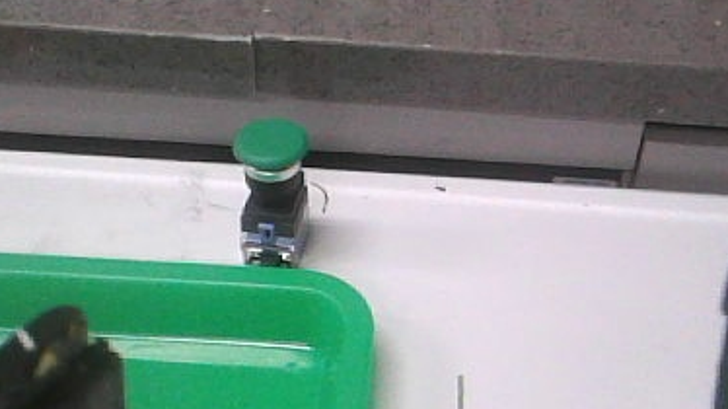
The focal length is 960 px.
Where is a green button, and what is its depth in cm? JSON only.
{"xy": [267, 143], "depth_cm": 48.3}
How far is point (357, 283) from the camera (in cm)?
50.8
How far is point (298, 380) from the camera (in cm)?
45.2
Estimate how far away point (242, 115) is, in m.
0.57
